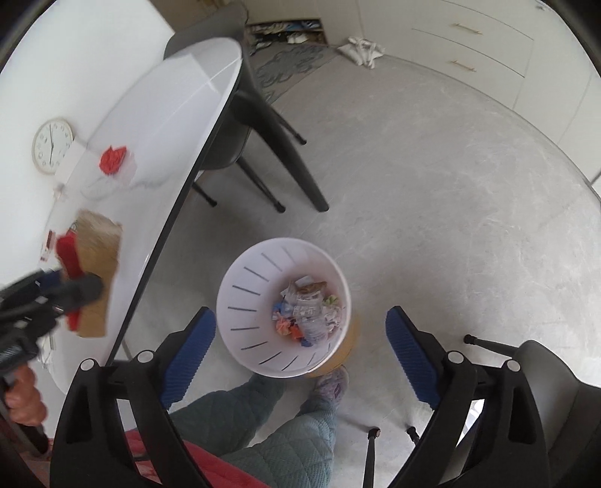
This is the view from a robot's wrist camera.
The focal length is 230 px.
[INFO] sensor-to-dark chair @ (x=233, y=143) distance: 70.0cm
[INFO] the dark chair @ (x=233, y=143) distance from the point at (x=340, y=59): 143.3cm
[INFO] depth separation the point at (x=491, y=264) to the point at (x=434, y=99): 30.0cm
